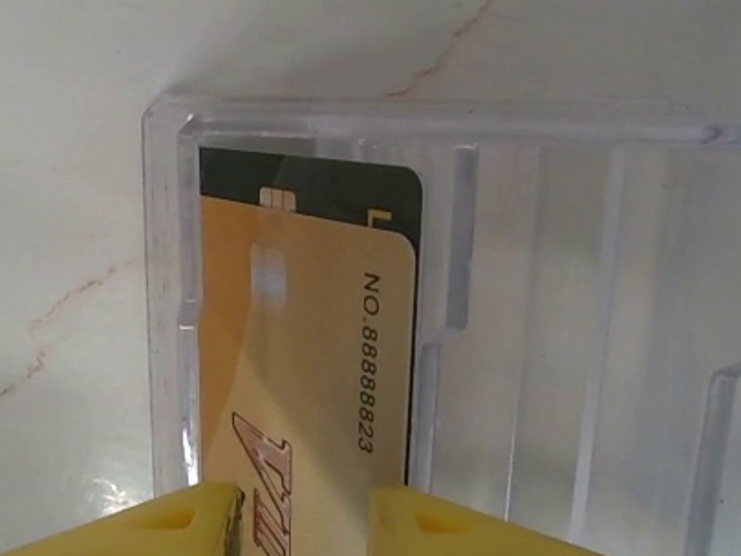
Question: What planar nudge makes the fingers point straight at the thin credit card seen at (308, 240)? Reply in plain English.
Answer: Needs 0 mm right and 30 mm up to point at the thin credit card seen at (308, 240).

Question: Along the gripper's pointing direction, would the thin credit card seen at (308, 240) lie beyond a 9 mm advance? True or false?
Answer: True

